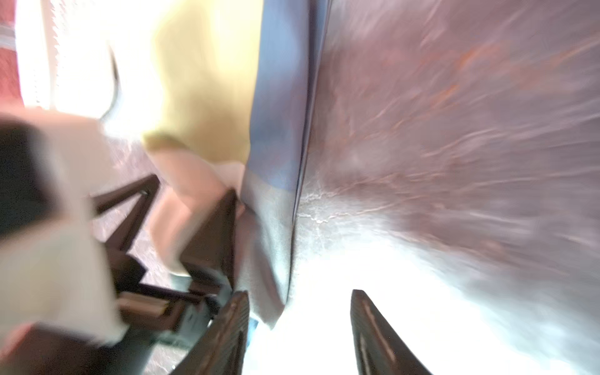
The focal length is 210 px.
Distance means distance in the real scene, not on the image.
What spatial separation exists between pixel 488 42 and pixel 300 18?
9.8cm

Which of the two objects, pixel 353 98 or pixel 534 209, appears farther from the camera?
pixel 353 98

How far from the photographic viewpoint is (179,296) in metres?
0.120

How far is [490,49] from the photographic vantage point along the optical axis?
9.5cm

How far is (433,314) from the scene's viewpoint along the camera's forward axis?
4.51 inches

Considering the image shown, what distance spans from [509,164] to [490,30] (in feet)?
0.188

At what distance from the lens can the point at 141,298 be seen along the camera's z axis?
112mm

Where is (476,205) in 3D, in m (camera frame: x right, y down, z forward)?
(0.087, 0.009, 0.102)

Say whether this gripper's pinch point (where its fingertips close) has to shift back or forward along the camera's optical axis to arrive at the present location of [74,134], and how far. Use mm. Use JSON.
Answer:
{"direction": "back", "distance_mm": 21}

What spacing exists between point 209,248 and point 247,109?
92 mm

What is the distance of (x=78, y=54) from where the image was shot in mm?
323

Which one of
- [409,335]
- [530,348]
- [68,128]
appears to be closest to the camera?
[68,128]

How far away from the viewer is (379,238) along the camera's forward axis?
0.129 metres

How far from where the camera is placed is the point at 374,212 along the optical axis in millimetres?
130

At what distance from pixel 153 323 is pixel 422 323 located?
0.475ft

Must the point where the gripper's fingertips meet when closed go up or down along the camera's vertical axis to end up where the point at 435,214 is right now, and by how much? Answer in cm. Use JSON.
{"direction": "up", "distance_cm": 3.6}

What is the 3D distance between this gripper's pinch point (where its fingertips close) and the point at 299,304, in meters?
0.083

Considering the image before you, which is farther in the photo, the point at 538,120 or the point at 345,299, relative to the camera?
the point at 345,299

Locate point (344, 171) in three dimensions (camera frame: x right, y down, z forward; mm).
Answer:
(32, -8, 140)

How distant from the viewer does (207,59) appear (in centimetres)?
13.6

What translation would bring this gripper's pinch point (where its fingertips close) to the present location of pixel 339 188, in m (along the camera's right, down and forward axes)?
(0.029, -0.048, 0.047)

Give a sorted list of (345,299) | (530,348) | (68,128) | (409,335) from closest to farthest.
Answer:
1. (68,128)
2. (530,348)
3. (409,335)
4. (345,299)

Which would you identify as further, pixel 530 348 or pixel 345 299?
pixel 345 299

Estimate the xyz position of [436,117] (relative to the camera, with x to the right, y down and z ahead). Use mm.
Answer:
(73, -32, 109)

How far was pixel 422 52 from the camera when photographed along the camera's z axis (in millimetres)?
111

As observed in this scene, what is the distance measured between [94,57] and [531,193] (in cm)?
53.4

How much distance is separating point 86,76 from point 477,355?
0.539m
